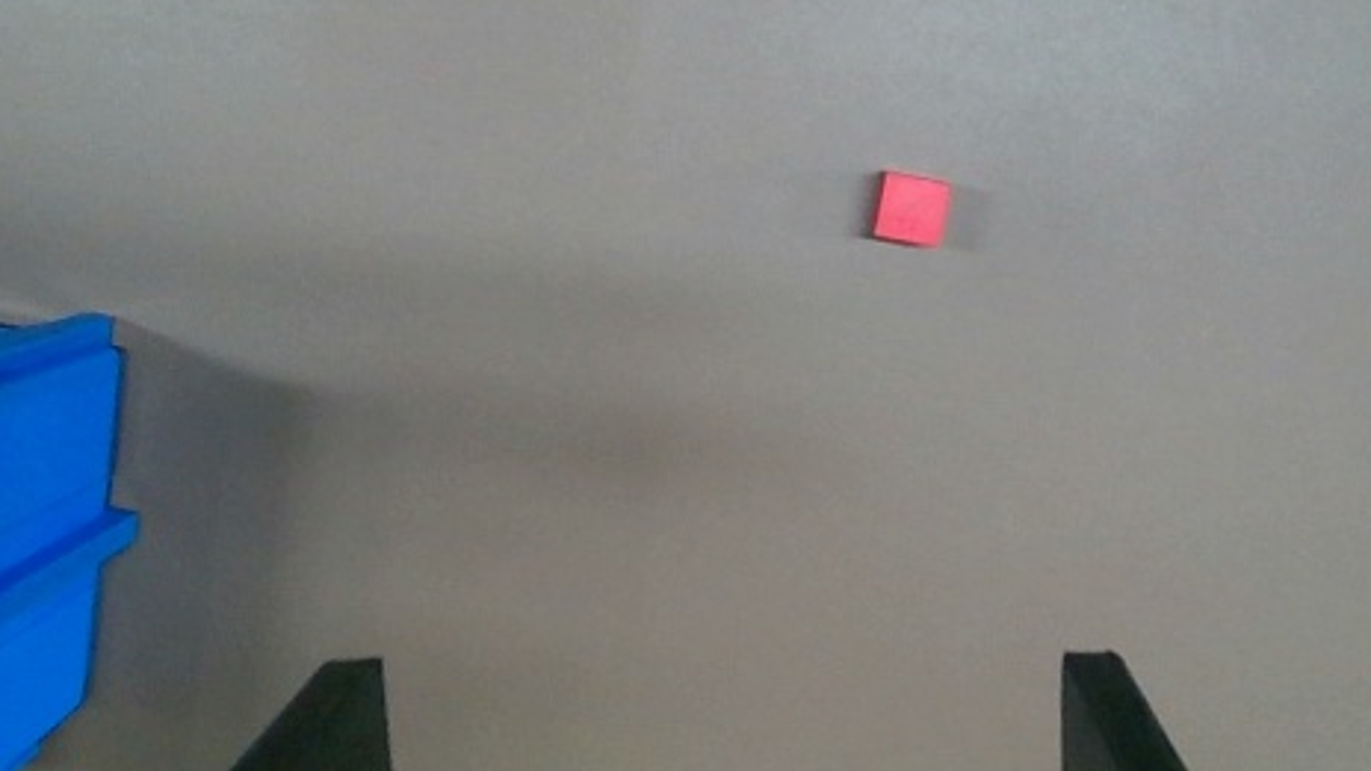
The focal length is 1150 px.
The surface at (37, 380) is 9.9 cm above the table.
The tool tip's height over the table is 49.2 cm.
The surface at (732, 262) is 0.0 cm above the table.
